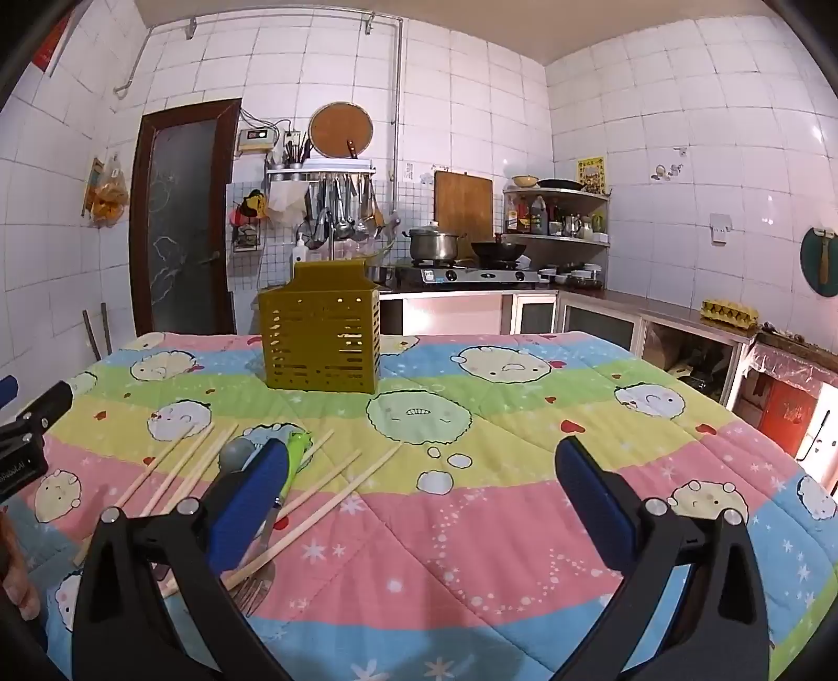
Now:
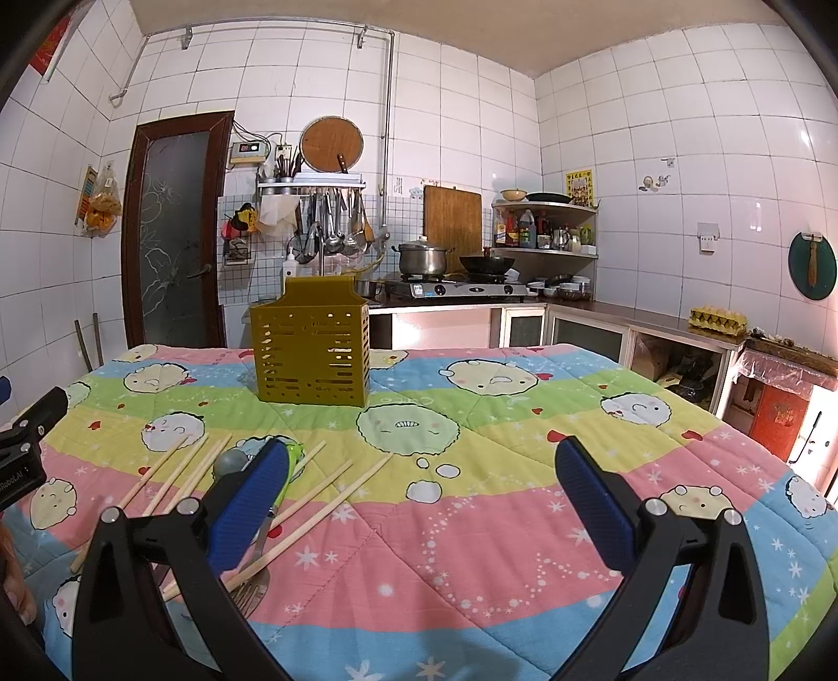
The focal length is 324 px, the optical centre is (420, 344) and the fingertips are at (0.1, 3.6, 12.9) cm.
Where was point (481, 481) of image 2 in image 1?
[494, 472]
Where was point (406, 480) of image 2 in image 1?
[416, 470]
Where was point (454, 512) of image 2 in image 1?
[466, 504]
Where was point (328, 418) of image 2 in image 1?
[337, 406]
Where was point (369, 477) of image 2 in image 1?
[378, 467]
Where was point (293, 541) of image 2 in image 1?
[300, 533]
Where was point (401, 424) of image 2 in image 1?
[412, 412]
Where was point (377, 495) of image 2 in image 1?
[387, 485]
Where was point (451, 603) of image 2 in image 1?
[461, 600]
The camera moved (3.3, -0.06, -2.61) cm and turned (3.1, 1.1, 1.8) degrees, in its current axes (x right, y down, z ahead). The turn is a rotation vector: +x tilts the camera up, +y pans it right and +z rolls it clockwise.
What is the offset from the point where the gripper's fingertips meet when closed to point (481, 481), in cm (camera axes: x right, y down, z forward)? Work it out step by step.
Same point in image 1: (494, 472)
Lens distortion: too large to triangulate
Depth ≈ 25.6 cm
Right of the camera ≈ 5.2 cm
Down from the camera ≈ 11.7 cm
From the fingertips = (right, down, depth) - fingertips = (5.2, 11.7, 25.6) - (0.1, 3.6, 12.9) = (5.1, 8.1, 12.7) cm
Is that point where the fingertips would close? no
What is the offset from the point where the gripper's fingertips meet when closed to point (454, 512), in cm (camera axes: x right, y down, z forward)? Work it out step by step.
Same point in image 1: (466, 504)
Lens distortion: too large to triangulate
Depth ≈ 21.9 cm
Right of the camera ≈ 2.6 cm
Down from the camera ≈ 12.6 cm
From the fingertips = (right, down, depth) - fingertips = (2.6, 12.6, 21.9) - (0.1, 3.6, 12.9) = (2.5, 9.0, 9.0) cm
Is that point where the fingertips would close? no
